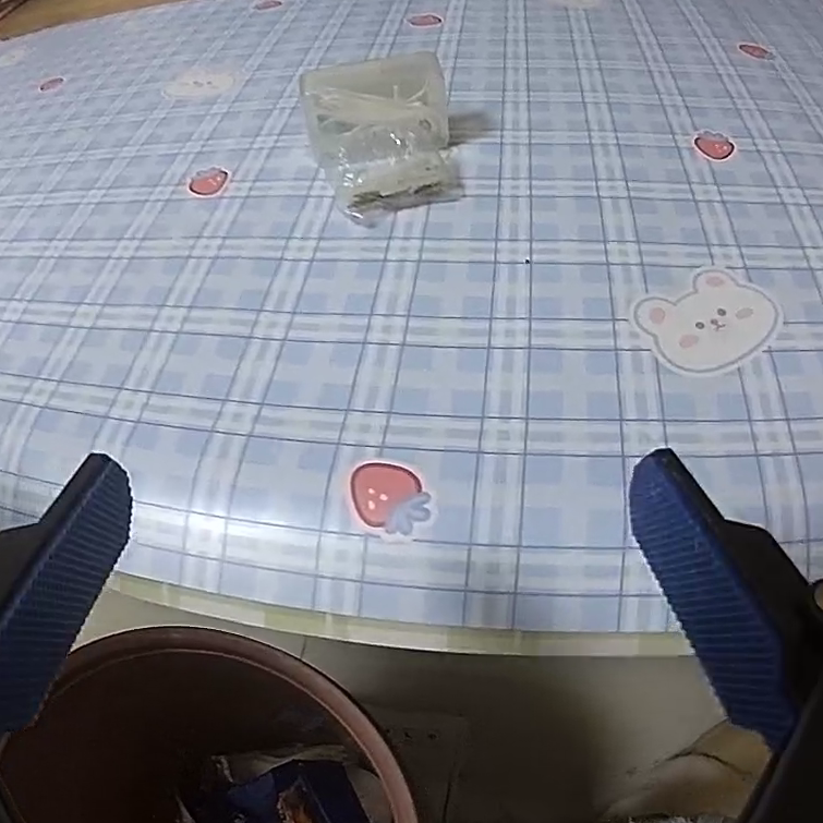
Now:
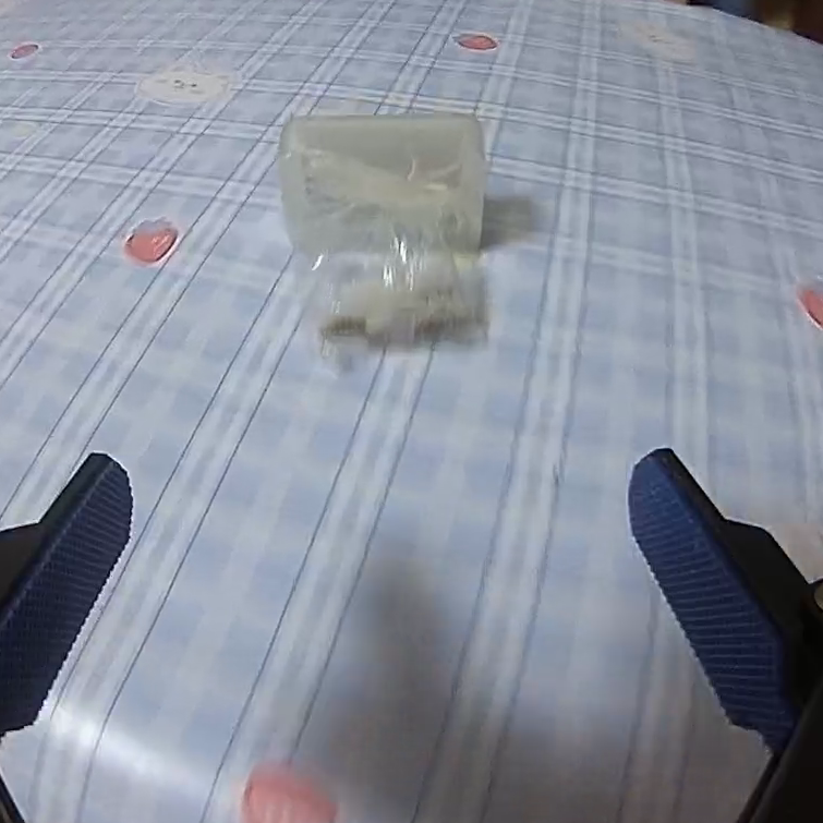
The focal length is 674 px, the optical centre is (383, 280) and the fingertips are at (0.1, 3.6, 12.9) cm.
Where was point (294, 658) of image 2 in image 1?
[371, 392]
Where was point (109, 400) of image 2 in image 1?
[203, 276]
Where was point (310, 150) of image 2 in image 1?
[320, 90]
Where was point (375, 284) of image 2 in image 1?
[383, 170]
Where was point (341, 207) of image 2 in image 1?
[349, 128]
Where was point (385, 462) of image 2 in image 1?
[409, 272]
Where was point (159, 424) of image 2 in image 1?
[245, 281]
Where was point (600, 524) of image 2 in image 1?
[564, 283]
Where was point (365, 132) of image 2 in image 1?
[358, 73]
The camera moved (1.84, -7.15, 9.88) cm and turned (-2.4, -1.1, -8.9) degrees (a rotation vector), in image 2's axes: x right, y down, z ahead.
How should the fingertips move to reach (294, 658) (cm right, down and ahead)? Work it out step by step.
Same point in image 1: (371, 392)
Lens distortion: too large to triangulate
Depth by eye ≈ 16.3 cm
Right of the camera ≈ -2.4 cm
Down from the camera ≈ 10.4 cm
Offset = (right, down, depth) - fingertips = (-2.4, 10.4, 16.3) - (0.1, 3.6, 12.9) = (-2.5, 6.8, 3.4) cm
If I closed now, would that point be between the fingertips? no
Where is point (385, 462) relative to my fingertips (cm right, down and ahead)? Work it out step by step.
Same point in image 1: (409, 272)
Lens distortion: small
Without the rotation = (409, 272) rotated by (2.4, 1.1, 8.9) degrees = (425, 249)
Shift in y = 249 - 462 = -213 px
Pixels from centre = 249 - 280 = -31 px
Depth = (focal length * move down - pixels from centre * move ahead) / shift = (674 * (-7.15) - (-31) * 9.88) / (-213) = (-4819.1 - (-306.28)) / (-213) = -4512.82 / (-213) = 21.2 cm
Right of the camera ≈ 0.1 cm
Down from the camera ≈ 5.9 cm
Offset = (right, down, depth) - fingertips = (0.1, 5.9, 21.2) - (0.1, 3.6, 12.9) = (0.0, 2.3, 8.3) cm
If I closed now, would that point be between the fingertips? no
